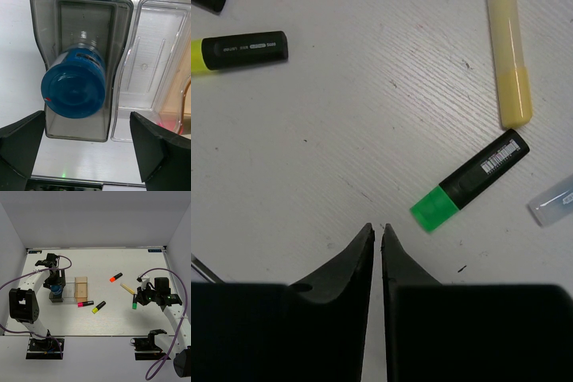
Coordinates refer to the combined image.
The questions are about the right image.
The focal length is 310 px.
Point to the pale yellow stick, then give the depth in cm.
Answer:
[510, 64], 23.3 cm

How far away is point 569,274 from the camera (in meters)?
0.25

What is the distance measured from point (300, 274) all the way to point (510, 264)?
18.8 centimetres

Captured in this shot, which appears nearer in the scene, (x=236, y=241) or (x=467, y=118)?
(x=467, y=118)

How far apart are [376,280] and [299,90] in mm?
240

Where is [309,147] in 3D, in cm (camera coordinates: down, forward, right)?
(-3.9, 28.2, -6.5)

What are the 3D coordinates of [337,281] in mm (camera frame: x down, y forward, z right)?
(24, 81, -12)

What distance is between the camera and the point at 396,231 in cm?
27.2

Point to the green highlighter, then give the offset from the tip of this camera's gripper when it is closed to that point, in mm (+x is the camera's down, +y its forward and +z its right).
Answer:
(470, 181), offset (-26, 96, 72)

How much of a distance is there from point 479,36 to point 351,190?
0.545ft

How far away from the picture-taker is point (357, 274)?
8.8cm

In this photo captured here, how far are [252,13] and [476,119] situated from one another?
0.22m

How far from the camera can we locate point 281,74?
0.28m

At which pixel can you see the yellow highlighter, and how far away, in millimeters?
(230,52), 275 millimeters

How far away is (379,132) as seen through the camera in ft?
0.89

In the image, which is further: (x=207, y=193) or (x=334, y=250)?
(x=207, y=193)

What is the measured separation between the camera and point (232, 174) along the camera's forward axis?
0.30 metres

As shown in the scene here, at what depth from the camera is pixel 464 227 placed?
0.858 ft

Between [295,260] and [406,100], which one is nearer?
[406,100]

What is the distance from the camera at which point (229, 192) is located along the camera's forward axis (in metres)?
0.30
